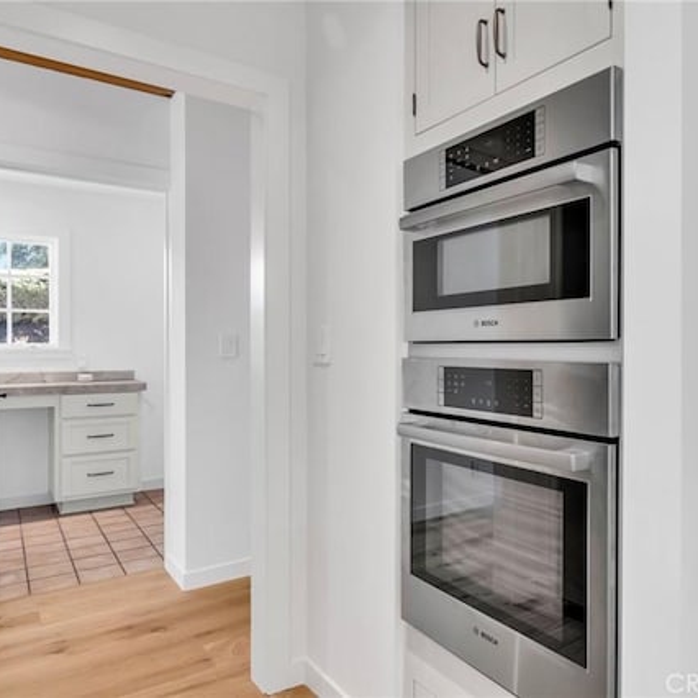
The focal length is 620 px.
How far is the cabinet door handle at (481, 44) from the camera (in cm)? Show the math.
Edge pixels: (482, 18), (483, 68)
True size ≈ 11.4 cm
Size in pixels = √((483 - 482)² + (68 - 18)²) = 50 px
Distance from the camera = focal length × true size / size in pixels = 620 × 11.4 / 50 = 141.4 cm
